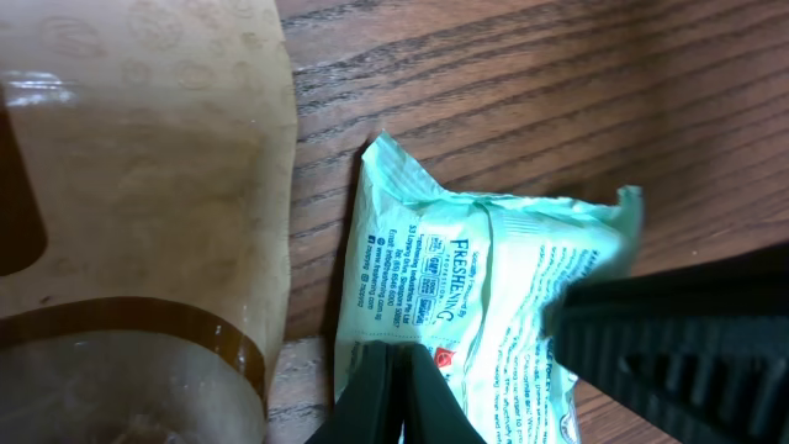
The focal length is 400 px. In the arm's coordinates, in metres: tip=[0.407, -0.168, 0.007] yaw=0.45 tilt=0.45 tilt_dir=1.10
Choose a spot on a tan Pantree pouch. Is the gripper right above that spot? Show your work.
Tan Pantree pouch: pixel (149, 115)
Spot straight below the gripper: (371, 334)
Gap right in the picture: about -0.045 m
Gap up in the picture: about 0.056 m
Picture right, in the arm's axes = (cos(yaw), sin(yaw)) = (cos(0.45), sin(0.45)) = (0.900, 0.435)
Picture up, in the arm's axes = (-sin(yaw), cos(yaw)) = (-0.435, 0.900)
Move = gap right * picture right + gap up * picture up = -0.045 * (0.900, 0.435) + 0.056 * (-0.435, 0.900) = (-0.065, 0.031) m
Target = tip + move = (0.407, -0.168) + (-0.065, 0.031) = (0.342, -0.137) m
Distance to move = sqrt((-0.065)^2 + 0.031^2) = 0.072 m
Lined up (within 0.02 m)? 0.072 >= 0.02, so no
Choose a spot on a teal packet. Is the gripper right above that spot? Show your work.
Teal packet: pixel (464, 259)
Spot straight below the gripper: (371, 334)
Gap right in the picture: about 0.018 m
Gap up in the picture: about 0.025 m
Picture right, in the arm's axes = (cos(yaw), sin(yaw)) = (cos(0.45), sin(0.45)) = (0.900, 0.435)
Picture up, in the arm's axes = (-sin(yaw), cos(yaw)) = (-0.435, 0.900)
Move = gap right * picture right + gap up * picture up = 0.018 * (0.900, 0.435) + 0.025 * (-0.435, 0.900) = (0.005, 0.030) m
Target = tip + move = (0.407, -0.168) + (0.005, 0.030) = (0.412, -0.138) m
Distance to move = sqrt(0.005^2 + 0.030^2) = 0.030 m
Lined up (within 0.02 m)? 0.030 >= 0.02, so no
